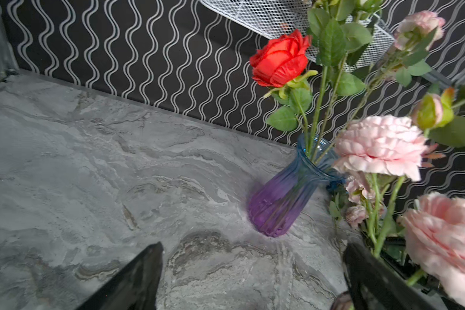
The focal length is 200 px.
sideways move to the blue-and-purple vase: right 60 millimetres
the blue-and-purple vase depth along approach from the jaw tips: 246 millimetres
